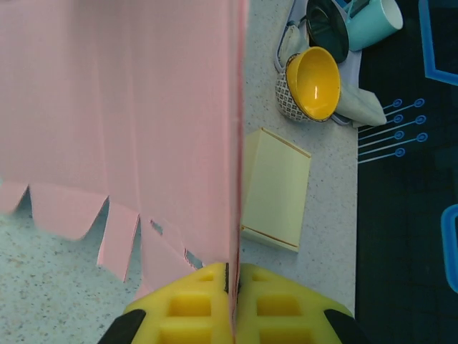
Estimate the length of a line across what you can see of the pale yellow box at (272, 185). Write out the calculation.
Actual size ≈ 15.5 cm
Edges: (265, 243), (279, 137)
Size in the image = sqrt((279 - 265)^2 + (243 - 137)^2) = 107 px
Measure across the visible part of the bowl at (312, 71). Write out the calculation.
Actual size ≈ 11.1 cm
Edges: (304, 52), (327, 119)
Size in the image = sqrt((327 - 304)^2 + (119 - 52)^2) = 71 px
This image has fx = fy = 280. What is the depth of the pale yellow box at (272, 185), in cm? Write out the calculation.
Distance from the camera = focal length * actual size / size in the image = 280 * 15.5 / 107 = 40.6 cm
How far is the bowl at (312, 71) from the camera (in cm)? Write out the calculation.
Distance from the camera = focal length * actual size / size in the image = 280 * 11.1 / 71 = 43.8 cm
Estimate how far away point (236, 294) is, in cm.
6.8
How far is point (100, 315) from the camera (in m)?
0.284
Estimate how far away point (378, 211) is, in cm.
51.8
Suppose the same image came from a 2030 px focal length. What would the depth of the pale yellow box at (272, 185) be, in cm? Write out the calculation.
Distance from the camera = focal length * actual size / size in the image = 2030 * 15.5 / 107 = 294.1 cm
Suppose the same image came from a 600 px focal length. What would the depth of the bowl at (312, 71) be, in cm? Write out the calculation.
Distance from the camera = focal length * actual size / size in the image = 600 * 11.1 / 71 = 93.8 cm
